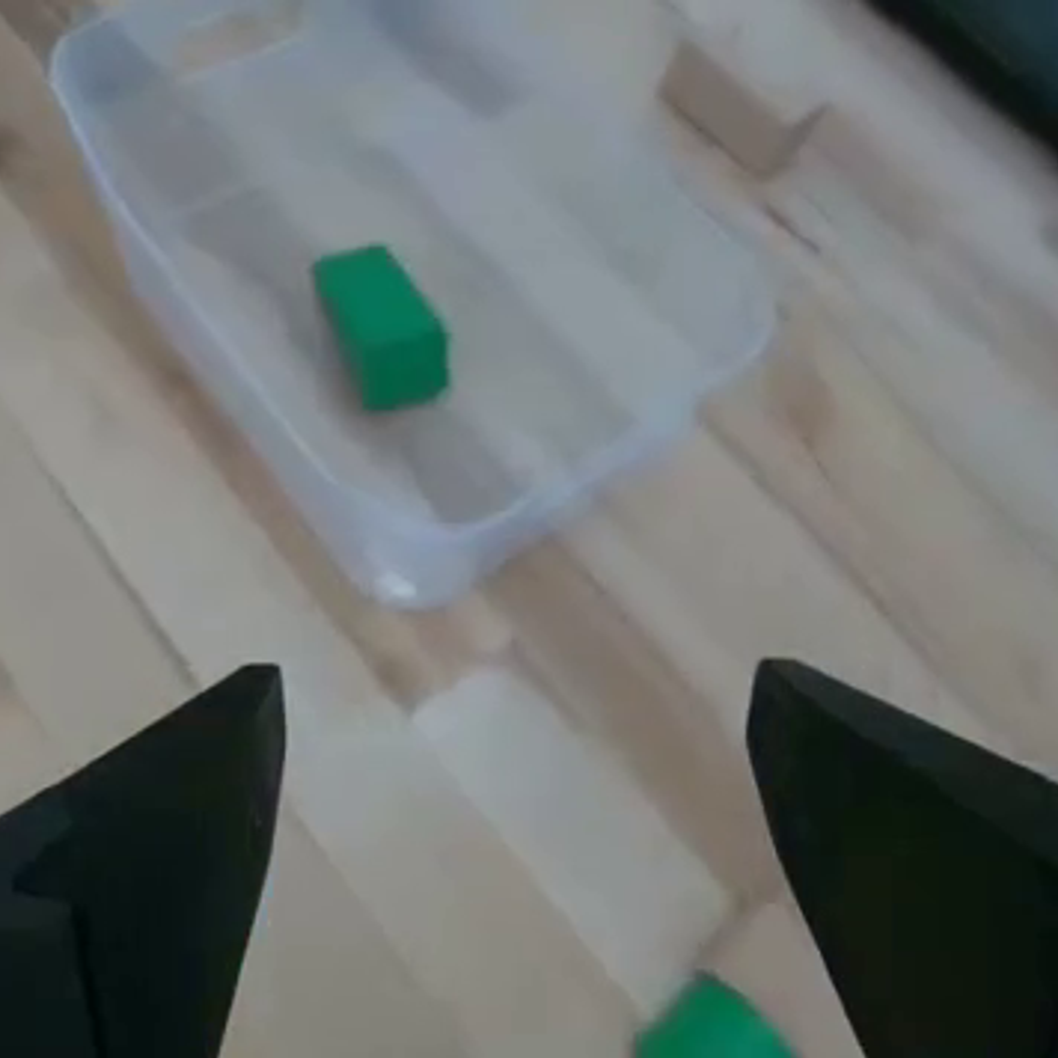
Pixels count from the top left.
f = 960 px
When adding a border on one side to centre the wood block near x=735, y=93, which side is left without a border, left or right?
Left
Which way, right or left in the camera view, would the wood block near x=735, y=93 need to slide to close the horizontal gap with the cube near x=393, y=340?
Left
